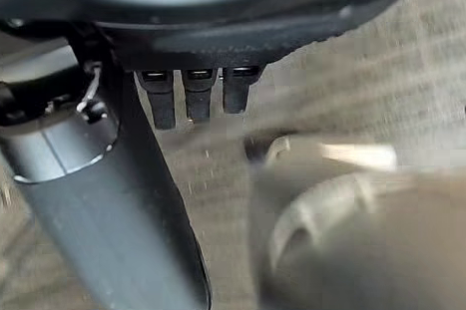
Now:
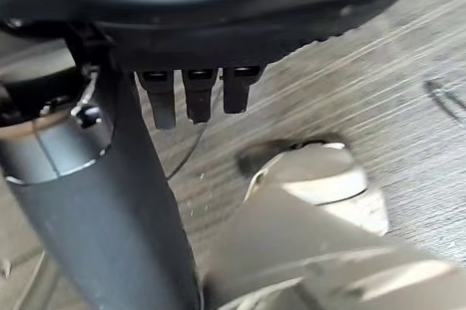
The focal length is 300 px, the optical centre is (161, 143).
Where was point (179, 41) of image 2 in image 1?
on the gripper
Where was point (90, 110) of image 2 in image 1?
moved
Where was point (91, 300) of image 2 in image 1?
on the gripper
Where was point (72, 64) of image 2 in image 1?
on the gripper
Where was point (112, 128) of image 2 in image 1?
on the gripper
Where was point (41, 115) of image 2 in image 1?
on the gripper
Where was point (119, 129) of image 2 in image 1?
on the gripper
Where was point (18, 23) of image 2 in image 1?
on the gripper
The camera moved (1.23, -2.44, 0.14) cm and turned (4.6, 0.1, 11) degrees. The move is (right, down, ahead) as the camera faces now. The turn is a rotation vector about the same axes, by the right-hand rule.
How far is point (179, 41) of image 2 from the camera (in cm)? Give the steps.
In image 1: it moves with the camera, so can't triangulate
Depth by eye ≈ 6.5 cm
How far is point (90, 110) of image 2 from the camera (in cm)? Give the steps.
In image 1: it moved, so can't triangulate
Depth by eye ≈ 6.4 cm
